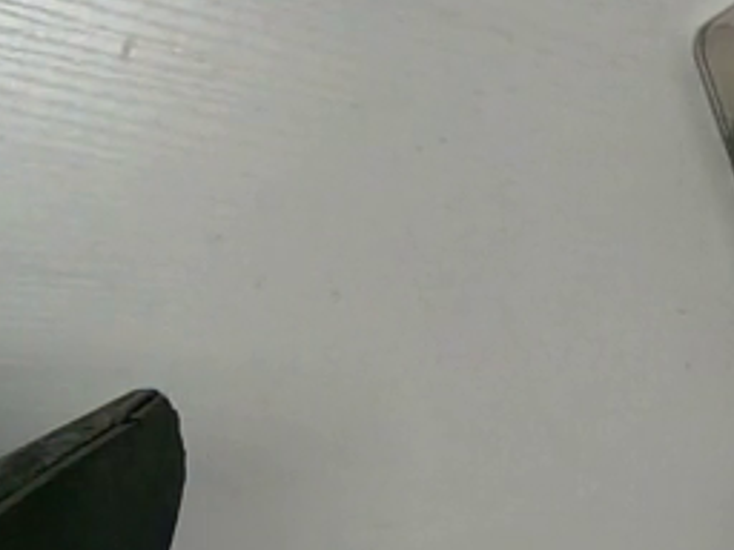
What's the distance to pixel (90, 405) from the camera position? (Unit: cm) 31.0 centimetres
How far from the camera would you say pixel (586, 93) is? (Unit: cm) 37.5 centimetres
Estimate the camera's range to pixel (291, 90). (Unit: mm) 326 millimetres
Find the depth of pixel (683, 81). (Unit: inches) 15.6 inches
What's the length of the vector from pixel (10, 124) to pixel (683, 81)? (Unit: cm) 22.8 centimetres
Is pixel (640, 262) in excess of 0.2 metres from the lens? yes
